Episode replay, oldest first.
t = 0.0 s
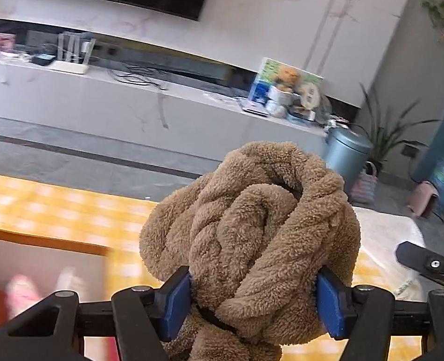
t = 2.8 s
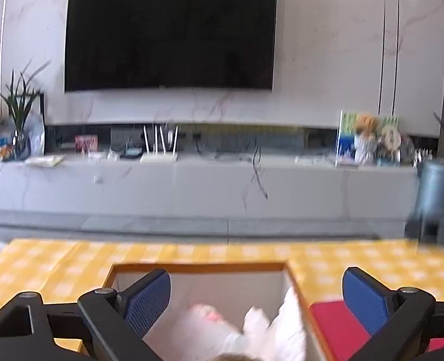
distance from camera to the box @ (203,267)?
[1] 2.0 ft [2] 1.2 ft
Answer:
2
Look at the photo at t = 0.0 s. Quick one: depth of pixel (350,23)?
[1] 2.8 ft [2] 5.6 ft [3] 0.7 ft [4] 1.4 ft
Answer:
2
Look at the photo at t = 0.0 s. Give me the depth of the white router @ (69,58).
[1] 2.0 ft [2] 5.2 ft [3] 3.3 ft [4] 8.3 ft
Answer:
2
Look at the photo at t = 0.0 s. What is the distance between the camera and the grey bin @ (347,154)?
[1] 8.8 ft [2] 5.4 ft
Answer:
2
